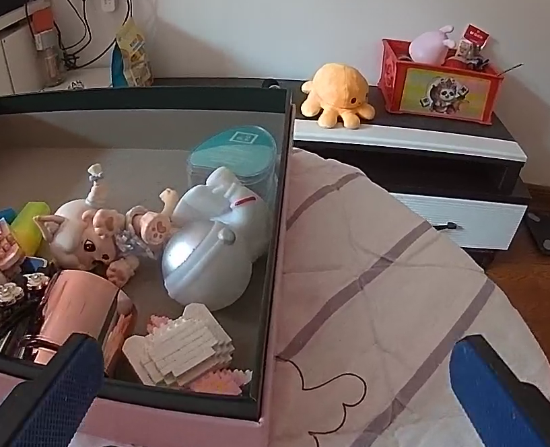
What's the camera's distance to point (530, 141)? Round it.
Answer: Roughly 52 in.
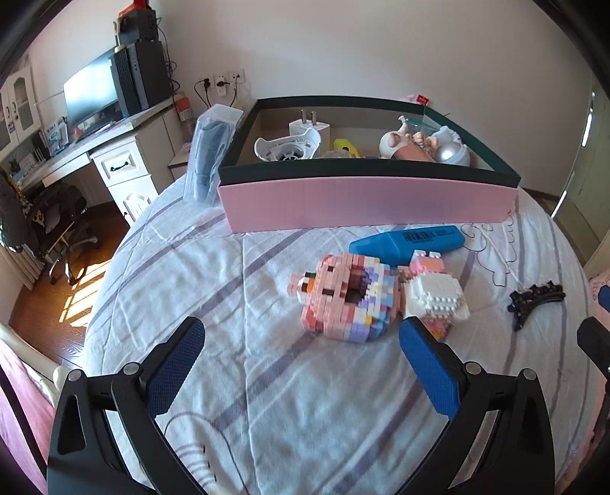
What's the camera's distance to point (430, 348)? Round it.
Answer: Roughly 3 in.
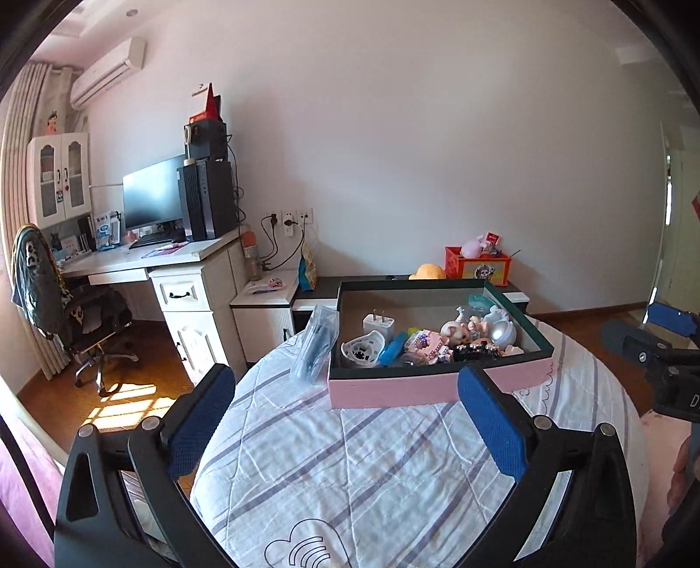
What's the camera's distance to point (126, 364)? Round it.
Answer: Roughly 52 in.
